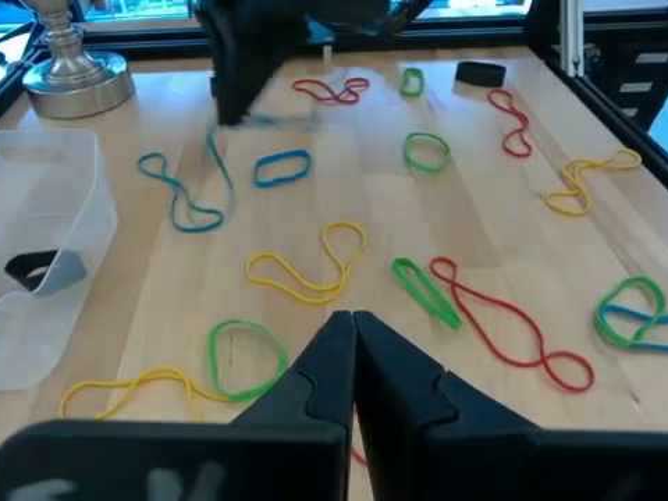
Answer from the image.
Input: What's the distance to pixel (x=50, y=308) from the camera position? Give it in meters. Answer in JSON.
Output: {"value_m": 0.278}
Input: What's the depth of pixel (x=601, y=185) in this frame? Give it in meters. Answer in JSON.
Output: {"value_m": 0.443}
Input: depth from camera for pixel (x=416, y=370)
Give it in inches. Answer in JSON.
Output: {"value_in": 3.0}
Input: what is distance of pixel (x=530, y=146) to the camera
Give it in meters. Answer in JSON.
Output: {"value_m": 0.488}
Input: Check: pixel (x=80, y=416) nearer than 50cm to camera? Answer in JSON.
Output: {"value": true}
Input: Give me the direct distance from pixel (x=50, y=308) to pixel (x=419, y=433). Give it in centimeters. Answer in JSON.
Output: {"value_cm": 29.3}
